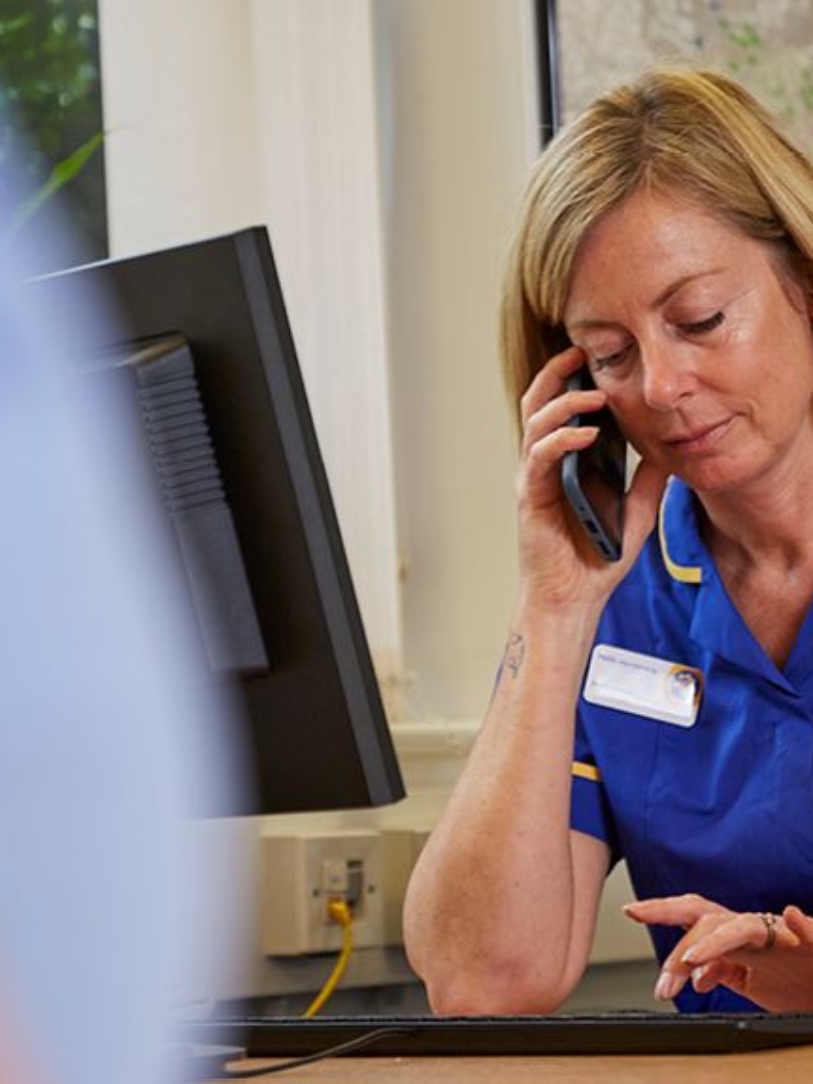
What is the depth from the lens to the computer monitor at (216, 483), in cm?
130.2
